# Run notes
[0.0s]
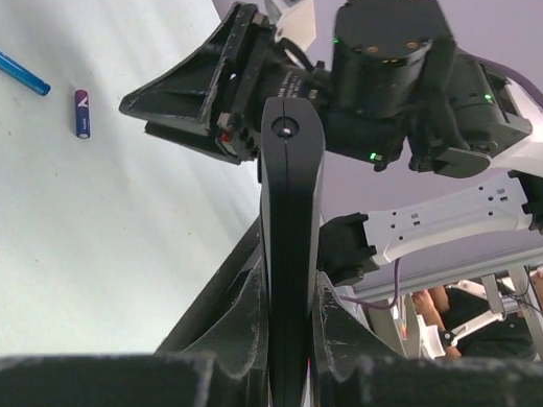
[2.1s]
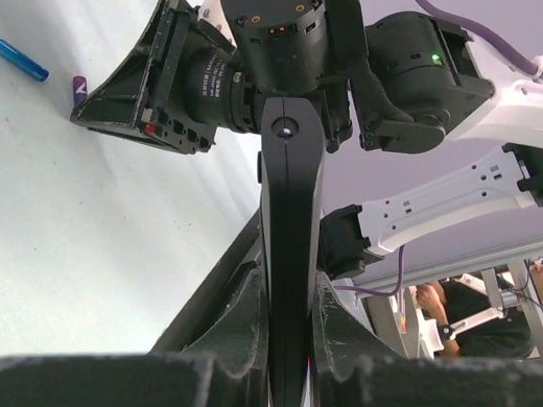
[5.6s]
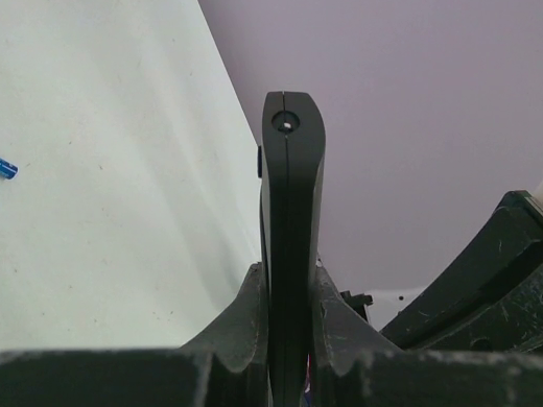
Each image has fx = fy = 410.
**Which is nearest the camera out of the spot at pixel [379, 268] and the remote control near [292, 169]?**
The remote control near [292, 169].

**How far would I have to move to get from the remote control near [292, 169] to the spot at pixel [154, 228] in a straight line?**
0.365 meters.

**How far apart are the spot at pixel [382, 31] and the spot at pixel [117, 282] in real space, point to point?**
0.573 meters.

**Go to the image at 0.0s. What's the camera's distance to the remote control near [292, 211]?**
0.082 meters.

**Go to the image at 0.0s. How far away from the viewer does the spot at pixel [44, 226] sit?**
0.292 meters.

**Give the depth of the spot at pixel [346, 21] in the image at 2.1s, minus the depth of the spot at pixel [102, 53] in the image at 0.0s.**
-0.195 meters.

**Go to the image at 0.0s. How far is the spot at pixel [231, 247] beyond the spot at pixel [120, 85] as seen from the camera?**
0.106 meters.

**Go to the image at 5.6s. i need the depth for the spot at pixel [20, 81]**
0.330 meters.

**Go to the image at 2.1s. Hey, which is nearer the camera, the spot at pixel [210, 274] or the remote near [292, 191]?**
The remote near [292, 191].

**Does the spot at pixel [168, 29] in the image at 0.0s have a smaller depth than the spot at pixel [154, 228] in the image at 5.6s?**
No.

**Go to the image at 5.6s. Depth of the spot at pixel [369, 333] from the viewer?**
0.085 meters.

